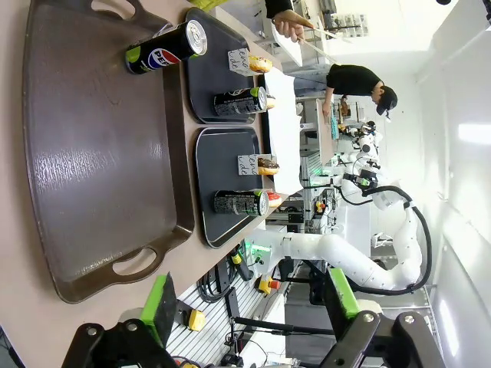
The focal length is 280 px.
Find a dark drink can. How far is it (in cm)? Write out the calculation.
Position in the image: (248, 202)
Edges: (213, 202), (268, 202)
Size in pixels = 268 - 213 = 55 px
Physical size ≈ 12.1 cm
Depth = focal length · physical size / size in pixels = 280 · 12.1 / 55 = 61.6 cm
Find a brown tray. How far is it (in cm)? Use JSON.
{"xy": [106, 145], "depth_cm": 33.0}
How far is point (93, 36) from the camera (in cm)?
28.3
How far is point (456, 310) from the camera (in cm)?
225.2
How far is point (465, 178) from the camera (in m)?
2.330
